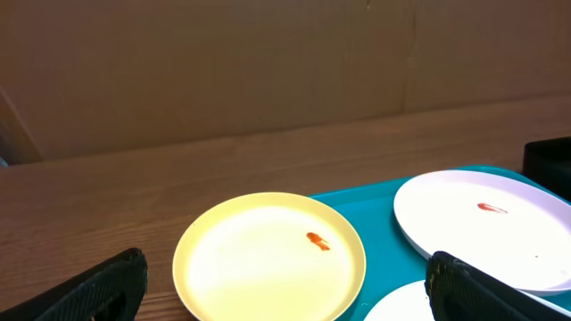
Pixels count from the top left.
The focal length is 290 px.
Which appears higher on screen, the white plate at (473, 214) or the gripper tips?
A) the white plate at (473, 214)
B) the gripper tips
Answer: A
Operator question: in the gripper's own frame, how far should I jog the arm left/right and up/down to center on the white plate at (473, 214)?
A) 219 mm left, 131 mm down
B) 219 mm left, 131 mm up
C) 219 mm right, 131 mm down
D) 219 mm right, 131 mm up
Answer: C
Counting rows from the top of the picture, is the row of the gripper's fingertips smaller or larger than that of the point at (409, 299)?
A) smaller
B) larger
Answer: A
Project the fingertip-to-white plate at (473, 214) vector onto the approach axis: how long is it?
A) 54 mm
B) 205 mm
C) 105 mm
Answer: B
